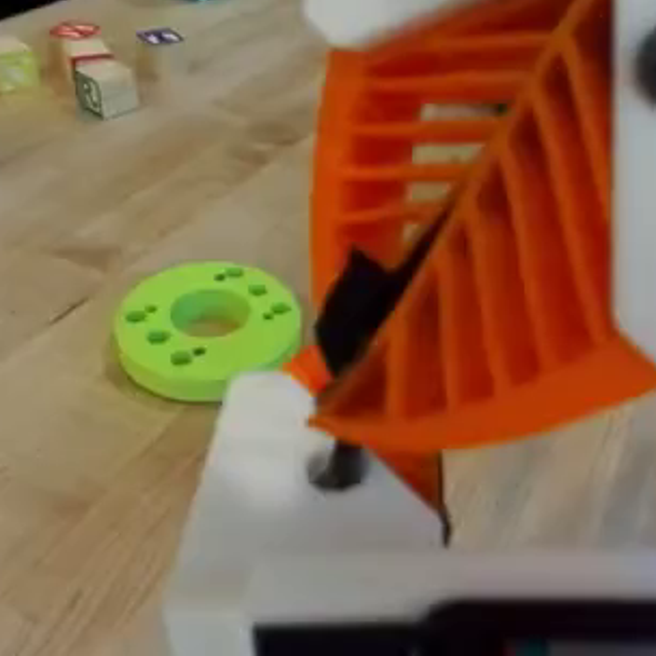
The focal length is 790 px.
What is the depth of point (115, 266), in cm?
43.8
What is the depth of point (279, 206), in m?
0.508
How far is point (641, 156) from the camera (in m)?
0.102
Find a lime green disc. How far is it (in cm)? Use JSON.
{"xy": [210, 318], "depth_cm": 40.7}
